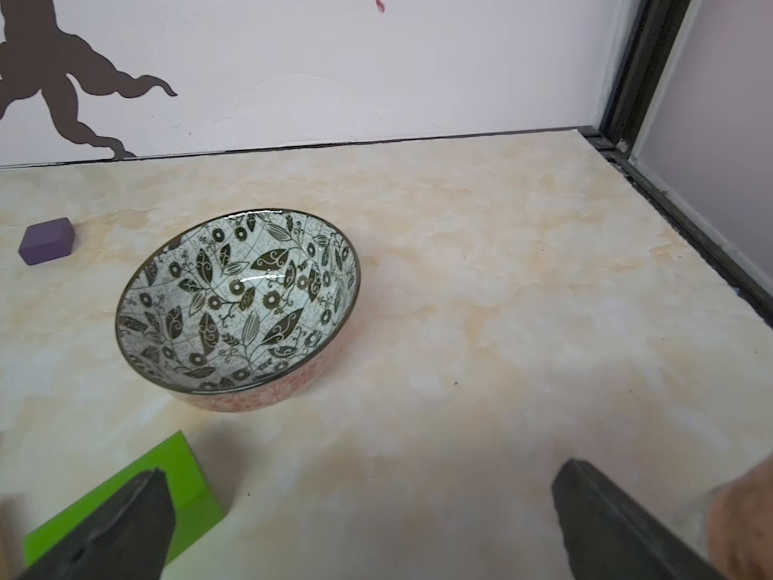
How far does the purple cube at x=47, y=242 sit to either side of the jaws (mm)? Left: 245 millimeters
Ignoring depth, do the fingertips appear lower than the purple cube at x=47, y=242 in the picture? Yes
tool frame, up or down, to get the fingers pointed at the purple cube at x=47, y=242 Down
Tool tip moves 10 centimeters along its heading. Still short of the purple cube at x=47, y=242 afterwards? Yes
